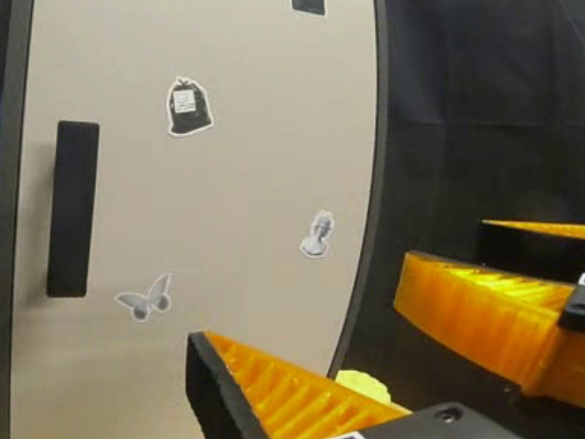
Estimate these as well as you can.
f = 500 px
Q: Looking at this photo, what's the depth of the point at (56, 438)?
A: 39.2 centimeters
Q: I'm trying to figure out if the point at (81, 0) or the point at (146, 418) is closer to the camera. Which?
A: the point at (81, 0)
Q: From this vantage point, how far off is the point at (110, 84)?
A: 33.8 centimeters
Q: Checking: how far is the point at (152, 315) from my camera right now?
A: 40.5 centimeters
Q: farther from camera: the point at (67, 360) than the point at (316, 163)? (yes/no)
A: no
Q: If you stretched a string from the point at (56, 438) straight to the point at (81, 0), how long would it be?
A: 45.2 centimeters
